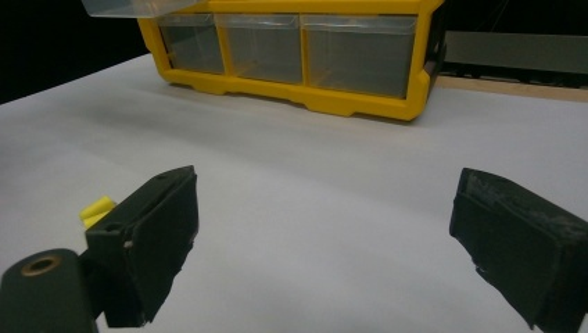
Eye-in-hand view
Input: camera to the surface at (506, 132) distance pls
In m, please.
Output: 0.296 meters
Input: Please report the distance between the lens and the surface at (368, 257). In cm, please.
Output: 19.5 centimeters
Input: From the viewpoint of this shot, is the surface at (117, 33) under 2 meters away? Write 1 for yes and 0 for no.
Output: 1
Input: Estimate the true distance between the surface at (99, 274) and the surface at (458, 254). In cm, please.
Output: 19.7 centimeters
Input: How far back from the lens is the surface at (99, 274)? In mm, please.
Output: 63 millimeters
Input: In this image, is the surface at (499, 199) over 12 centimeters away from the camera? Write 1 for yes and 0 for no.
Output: 0
